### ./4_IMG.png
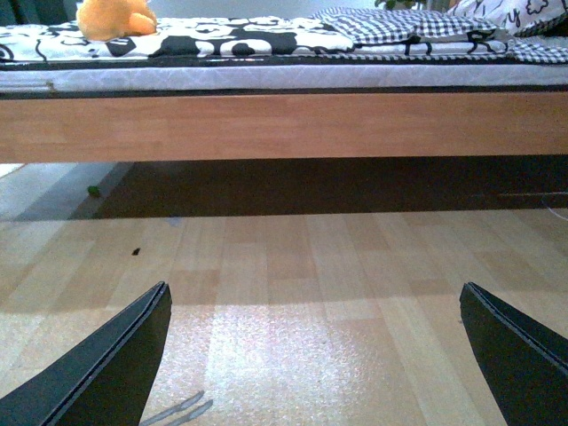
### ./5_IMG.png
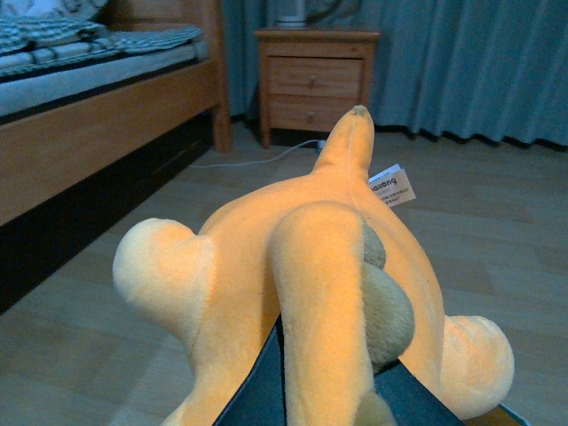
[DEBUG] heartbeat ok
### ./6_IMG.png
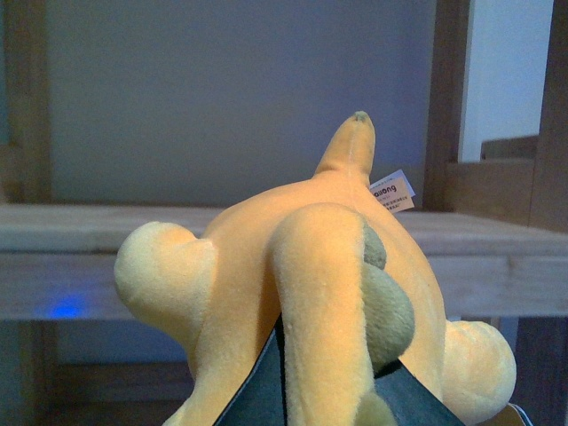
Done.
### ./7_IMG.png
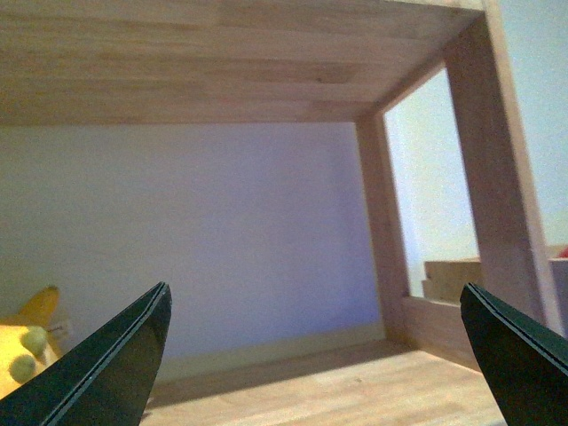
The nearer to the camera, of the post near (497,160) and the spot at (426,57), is the post near (497,160).
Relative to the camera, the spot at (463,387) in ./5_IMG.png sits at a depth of 15 cm.
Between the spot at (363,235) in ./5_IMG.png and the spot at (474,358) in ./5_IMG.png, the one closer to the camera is the spot at (363,235) in ./5_IMG.png.
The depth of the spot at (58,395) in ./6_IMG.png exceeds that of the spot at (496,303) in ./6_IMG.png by 30 cm.
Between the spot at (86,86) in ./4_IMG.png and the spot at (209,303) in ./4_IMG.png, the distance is 62 cm.
